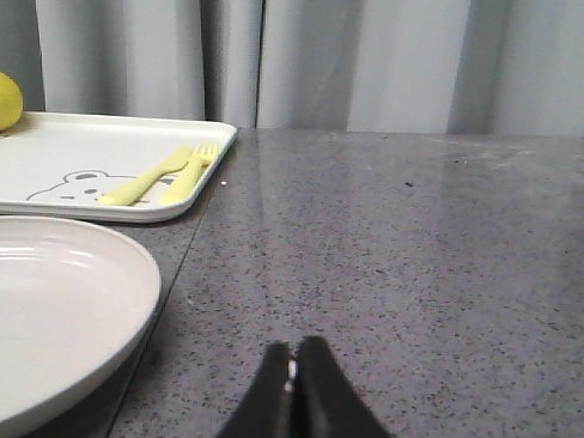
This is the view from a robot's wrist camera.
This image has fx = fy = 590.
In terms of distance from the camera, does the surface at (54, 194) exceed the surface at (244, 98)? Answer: Nope
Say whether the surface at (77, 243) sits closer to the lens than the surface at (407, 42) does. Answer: Yep
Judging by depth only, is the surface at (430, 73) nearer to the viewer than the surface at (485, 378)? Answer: Nope
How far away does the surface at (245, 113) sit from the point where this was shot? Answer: 0.699 m
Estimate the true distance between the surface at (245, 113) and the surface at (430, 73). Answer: 0.218 m
